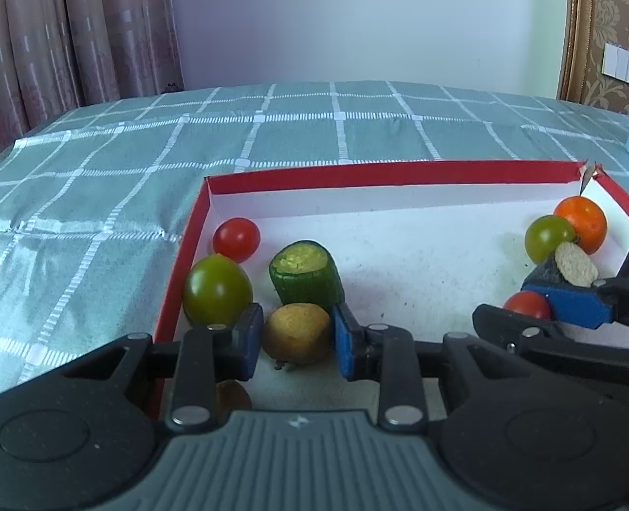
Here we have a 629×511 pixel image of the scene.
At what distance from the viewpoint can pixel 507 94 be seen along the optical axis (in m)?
0.52

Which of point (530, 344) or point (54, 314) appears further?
point (54, 314)

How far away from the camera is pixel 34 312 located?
17.8 centimetres

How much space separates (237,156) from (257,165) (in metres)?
0.03

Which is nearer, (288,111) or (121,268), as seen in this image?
(121,268)

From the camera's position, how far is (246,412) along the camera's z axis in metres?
0.06

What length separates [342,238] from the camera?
231mm

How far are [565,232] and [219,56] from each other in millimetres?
1188

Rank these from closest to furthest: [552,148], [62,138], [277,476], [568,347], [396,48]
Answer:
1. [277,476]
2. [568,347]
3. [552,148]
4. [62,138]
5. [396,48]

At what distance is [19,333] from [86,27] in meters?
0.89

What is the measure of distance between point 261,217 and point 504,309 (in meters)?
0.17

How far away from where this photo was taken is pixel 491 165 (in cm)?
24.5

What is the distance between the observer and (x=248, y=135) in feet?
1.20

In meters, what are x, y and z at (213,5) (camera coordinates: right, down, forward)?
(-0.321, -0.805, 0.937)

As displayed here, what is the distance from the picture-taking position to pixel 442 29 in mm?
845

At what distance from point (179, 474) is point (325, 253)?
5.38 inches

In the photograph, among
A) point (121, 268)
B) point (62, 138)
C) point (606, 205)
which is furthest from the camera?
point (62, 138)

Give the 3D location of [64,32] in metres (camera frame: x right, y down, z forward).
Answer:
(-0.635, -0.552, 0.625)

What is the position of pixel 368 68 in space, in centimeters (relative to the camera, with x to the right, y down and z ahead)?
(17.0, -55.9, 98.5)

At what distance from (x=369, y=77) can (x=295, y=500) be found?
1131mm

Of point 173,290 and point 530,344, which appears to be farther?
point 173,290

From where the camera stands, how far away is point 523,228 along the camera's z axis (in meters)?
0.24

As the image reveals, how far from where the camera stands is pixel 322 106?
429mm
